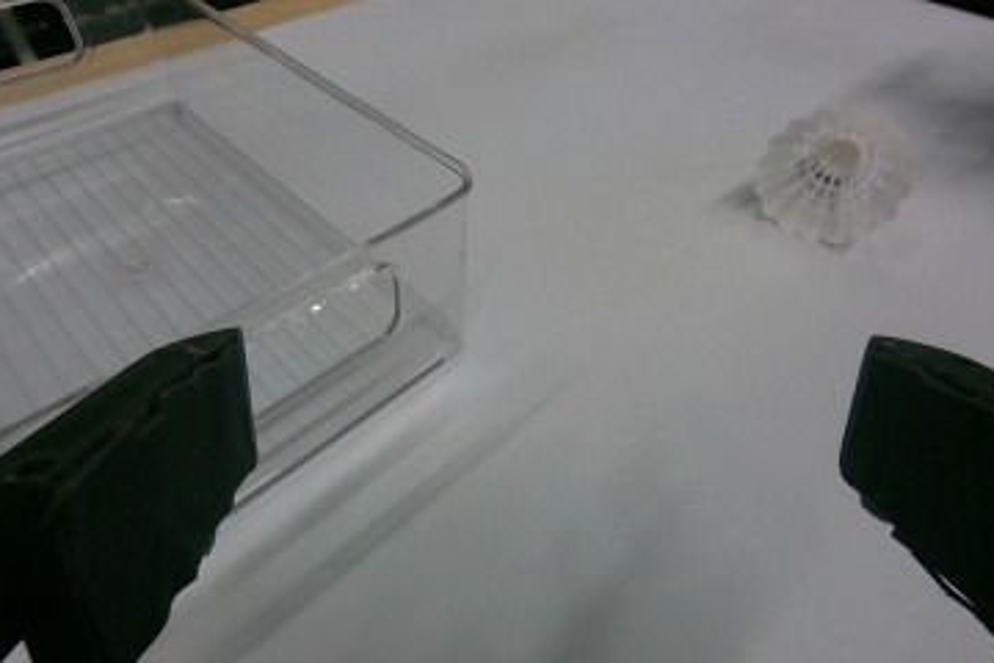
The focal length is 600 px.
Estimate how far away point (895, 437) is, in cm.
7.7
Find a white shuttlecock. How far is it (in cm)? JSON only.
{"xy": [837, 161], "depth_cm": 27.7}
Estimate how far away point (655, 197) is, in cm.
30.9
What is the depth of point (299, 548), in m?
0.182
